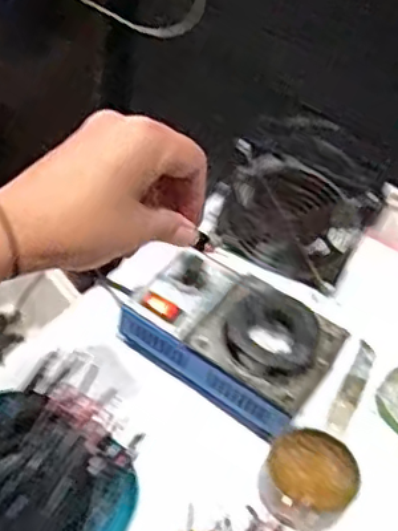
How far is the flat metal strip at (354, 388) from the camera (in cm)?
57.3
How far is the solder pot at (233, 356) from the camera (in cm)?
55.9
